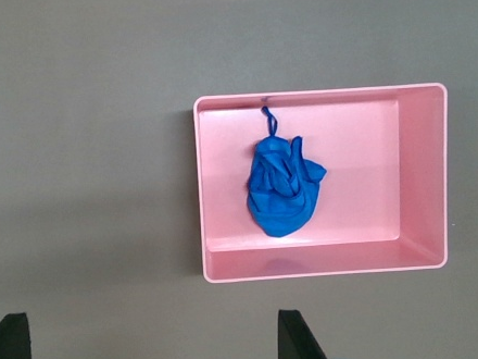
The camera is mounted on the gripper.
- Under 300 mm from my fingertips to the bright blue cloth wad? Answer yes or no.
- No.
